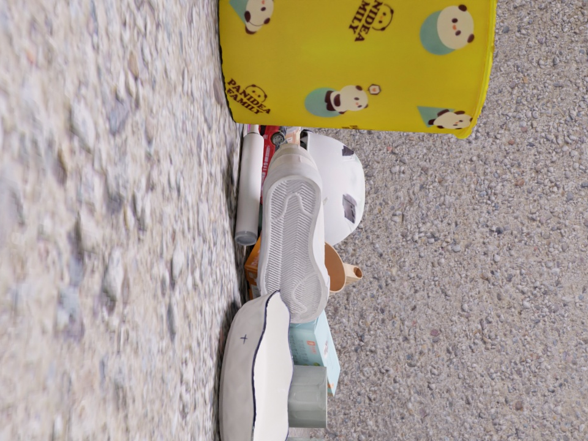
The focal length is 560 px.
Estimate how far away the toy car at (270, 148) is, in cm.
77.4
